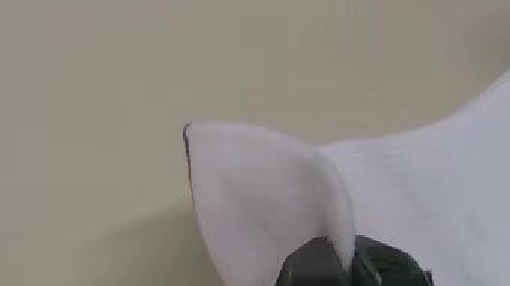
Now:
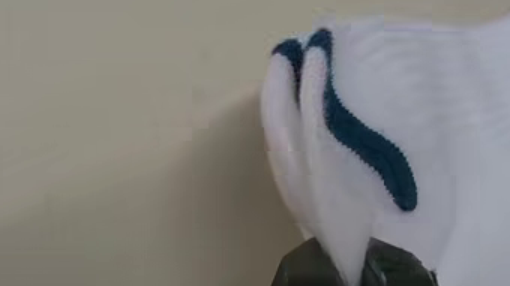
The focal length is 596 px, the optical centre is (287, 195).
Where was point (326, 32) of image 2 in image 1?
out of view
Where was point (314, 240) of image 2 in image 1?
on the gripper
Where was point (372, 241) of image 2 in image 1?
on the gripper
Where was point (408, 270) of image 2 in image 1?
on the gripper
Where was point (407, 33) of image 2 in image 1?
out of view
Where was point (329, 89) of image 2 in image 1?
out of view
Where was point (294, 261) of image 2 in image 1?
on the gripper
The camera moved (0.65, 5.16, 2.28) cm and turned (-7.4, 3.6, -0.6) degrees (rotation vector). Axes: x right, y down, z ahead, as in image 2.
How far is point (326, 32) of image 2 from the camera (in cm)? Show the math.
Same point in image 1: out of view, so can't triangulate
Depth ≈ 11.9 cm
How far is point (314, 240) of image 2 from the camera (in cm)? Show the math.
Same point in image 1: it moves with the camera, so can't triangulate
Depth ≈ 8.7 cm
